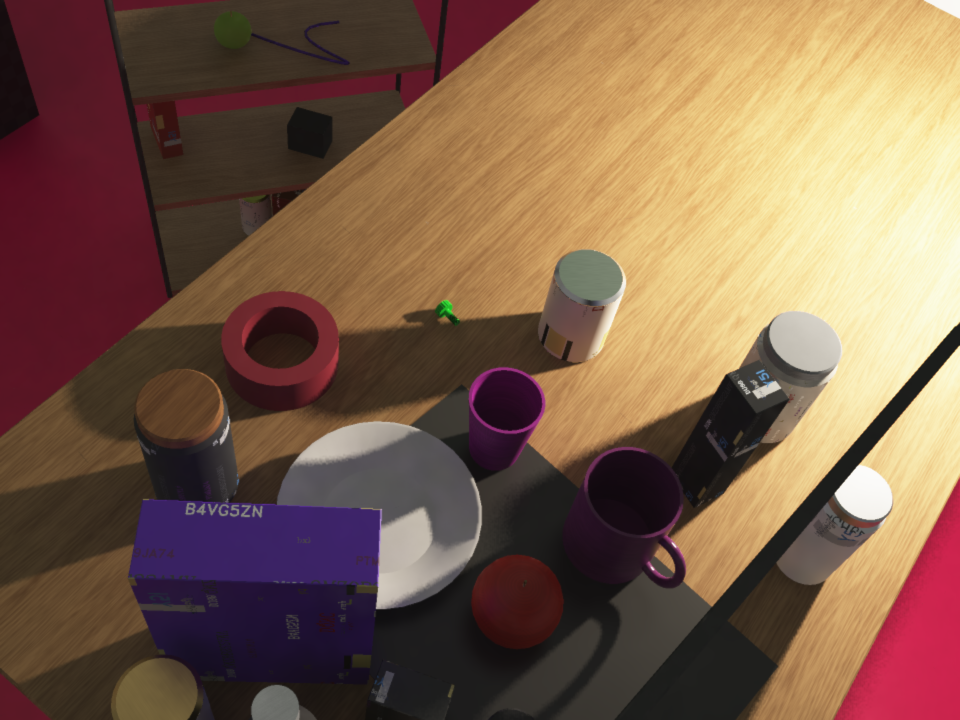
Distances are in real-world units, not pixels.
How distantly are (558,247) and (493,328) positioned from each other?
0.145 meters

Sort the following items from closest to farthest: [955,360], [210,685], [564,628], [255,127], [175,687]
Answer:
[175,687] → [210,685] → [564,628] → [955,360] → [255,127]

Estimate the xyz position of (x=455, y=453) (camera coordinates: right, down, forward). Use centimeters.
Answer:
(-2.4, 9.2, 101.9)

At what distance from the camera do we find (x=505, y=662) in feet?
3.065

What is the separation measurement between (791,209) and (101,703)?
0.951 metres

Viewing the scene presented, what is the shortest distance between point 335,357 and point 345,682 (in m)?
0.319

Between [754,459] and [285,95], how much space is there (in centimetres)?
184.2

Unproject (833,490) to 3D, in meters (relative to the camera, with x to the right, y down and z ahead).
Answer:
(0.166, 0.061, 0.488)

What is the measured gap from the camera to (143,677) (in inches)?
30.42

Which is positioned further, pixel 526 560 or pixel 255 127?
pixel 255 127

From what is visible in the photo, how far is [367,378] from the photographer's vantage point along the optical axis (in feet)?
3.559

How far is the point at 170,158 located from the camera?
204.2cm

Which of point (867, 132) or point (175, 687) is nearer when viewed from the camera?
point (175, 687)

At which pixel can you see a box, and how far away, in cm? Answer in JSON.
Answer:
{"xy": [728, 432], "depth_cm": 94.1}

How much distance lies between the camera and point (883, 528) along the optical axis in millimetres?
1059

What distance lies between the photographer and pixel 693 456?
1.011 metres

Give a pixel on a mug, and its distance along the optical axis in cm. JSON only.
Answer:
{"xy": [631, 508], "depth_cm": 103.1}

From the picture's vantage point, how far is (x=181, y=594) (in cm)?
72.7

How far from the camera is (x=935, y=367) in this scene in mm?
537
